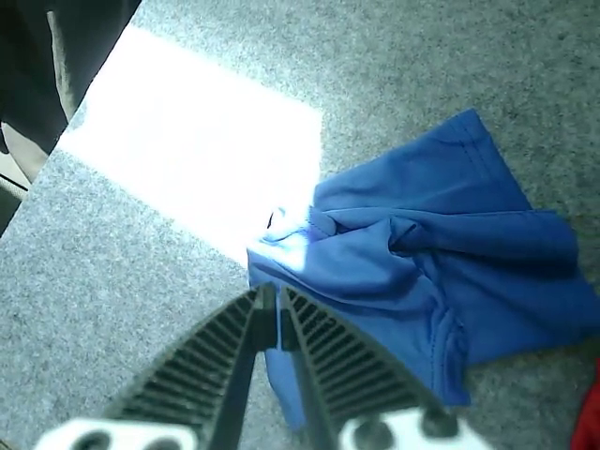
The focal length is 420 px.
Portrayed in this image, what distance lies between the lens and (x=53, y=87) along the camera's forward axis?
0.48m

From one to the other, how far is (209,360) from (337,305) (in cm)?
18.8

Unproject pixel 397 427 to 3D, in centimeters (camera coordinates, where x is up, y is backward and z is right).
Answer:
(-3.5, -7.4, 1.7)

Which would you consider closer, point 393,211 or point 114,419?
point 114,419

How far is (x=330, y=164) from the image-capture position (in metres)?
0.32

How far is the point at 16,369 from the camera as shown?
34.2 cm

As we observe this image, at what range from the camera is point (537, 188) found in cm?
28.8

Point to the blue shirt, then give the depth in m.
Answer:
[441,254], 0.280 m

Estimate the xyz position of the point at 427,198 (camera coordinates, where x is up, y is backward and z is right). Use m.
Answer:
(0.019, -0.295, 0.091)

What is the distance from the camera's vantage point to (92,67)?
1.329 ft

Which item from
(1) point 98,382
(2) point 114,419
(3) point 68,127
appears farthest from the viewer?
(3) point 68,127

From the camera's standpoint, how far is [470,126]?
29.2cm

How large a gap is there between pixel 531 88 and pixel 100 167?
337mm

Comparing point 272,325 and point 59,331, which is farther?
point 59,331

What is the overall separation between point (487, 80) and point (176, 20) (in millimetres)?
256

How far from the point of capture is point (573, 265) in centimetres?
25.7

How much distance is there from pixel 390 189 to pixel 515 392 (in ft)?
0.51

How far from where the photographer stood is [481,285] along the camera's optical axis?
273 millimetres
